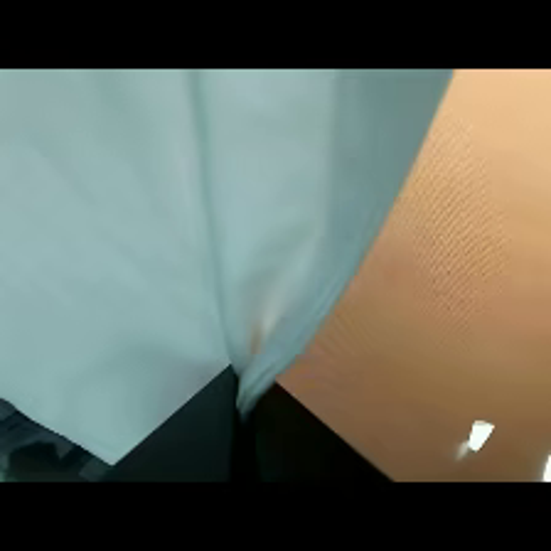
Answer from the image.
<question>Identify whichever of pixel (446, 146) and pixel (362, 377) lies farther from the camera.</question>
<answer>pixel (362, 377)</answer>
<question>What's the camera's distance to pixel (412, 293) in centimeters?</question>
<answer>16.0</answer>
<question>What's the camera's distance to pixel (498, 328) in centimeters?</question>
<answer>15.2</answer>
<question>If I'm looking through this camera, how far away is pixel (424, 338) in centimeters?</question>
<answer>16.5</answer>
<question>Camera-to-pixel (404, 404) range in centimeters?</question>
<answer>18.2</answer>
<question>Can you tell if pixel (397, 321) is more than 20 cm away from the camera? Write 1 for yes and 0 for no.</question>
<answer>0</answer>
